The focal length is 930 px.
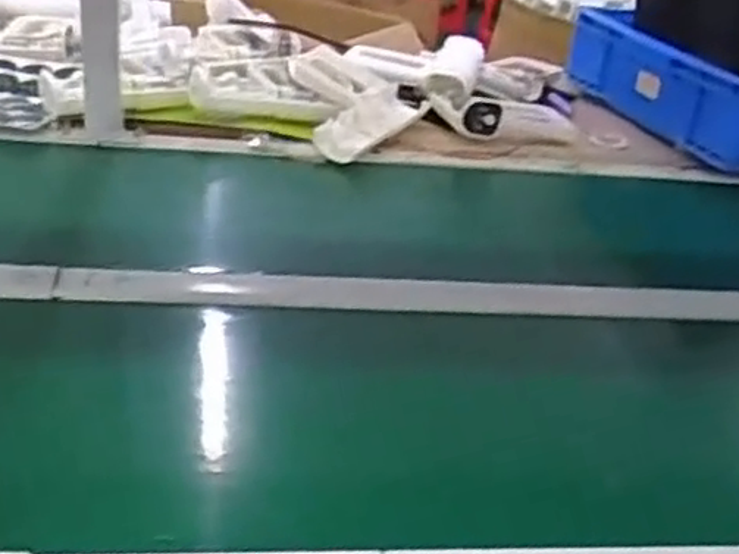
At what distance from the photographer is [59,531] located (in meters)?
0.850

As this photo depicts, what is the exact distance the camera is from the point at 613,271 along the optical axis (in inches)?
53.90

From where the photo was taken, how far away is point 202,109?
3.838ft

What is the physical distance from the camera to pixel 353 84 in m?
1.245

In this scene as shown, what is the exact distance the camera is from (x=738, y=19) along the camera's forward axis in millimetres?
1254

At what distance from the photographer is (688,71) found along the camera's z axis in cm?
123.3

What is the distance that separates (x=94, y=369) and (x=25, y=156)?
0.379 meters

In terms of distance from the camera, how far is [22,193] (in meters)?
1.125

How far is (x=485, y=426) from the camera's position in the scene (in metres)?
0.888

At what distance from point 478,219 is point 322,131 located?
0.251 meters

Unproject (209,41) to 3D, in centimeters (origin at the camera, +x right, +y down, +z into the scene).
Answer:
(-23.2, -33.8, 135.8)

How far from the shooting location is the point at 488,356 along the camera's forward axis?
88.1 cm

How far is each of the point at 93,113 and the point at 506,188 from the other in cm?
53.5

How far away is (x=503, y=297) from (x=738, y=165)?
1.769 feet

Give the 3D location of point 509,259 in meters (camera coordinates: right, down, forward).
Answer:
(0.195, -0.024, 1.307)

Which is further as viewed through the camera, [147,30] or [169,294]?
[147,30]

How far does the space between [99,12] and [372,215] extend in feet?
1.307

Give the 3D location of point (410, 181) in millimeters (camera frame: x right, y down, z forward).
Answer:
(52, -121, 1194)

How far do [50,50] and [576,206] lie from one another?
0.765 meters
